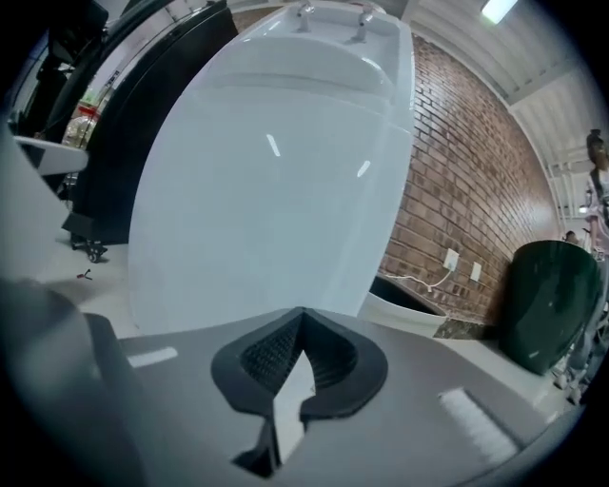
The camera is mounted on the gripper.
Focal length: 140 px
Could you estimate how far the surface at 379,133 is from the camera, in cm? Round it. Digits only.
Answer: 11
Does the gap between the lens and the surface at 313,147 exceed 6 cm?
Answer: yes
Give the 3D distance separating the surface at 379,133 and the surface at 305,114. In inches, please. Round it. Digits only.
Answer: 3
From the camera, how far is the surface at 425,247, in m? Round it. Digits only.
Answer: 0.49
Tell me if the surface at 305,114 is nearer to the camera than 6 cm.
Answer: no
